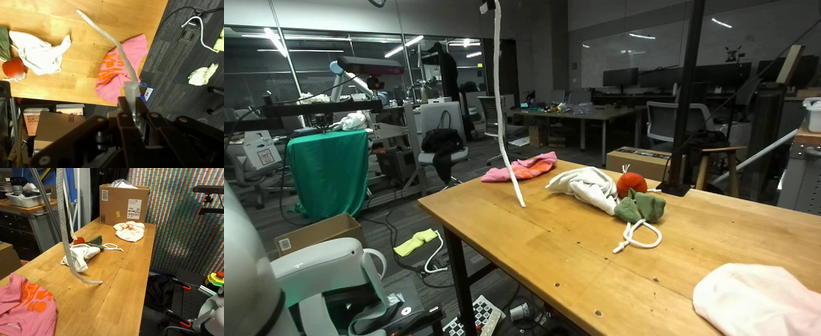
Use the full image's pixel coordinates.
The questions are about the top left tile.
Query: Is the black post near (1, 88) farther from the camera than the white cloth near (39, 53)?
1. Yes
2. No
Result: 1.
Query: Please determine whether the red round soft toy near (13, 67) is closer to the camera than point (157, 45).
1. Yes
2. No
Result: 1.
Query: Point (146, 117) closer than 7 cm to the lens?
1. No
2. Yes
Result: 1.
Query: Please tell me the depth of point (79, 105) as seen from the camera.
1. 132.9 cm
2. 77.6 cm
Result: 1.
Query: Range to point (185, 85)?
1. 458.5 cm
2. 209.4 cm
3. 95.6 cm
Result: 2.
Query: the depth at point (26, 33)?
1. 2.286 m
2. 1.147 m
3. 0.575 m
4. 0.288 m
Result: 3.
